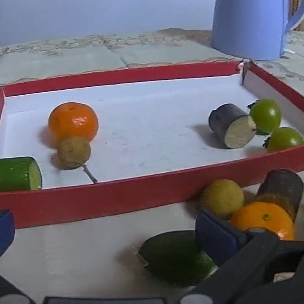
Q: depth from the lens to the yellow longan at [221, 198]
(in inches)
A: 7.4 inches
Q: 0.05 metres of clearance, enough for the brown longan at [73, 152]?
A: yes
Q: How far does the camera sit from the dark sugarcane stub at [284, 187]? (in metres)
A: 0.176 metres
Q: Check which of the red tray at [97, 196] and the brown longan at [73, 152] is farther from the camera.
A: the brown longan
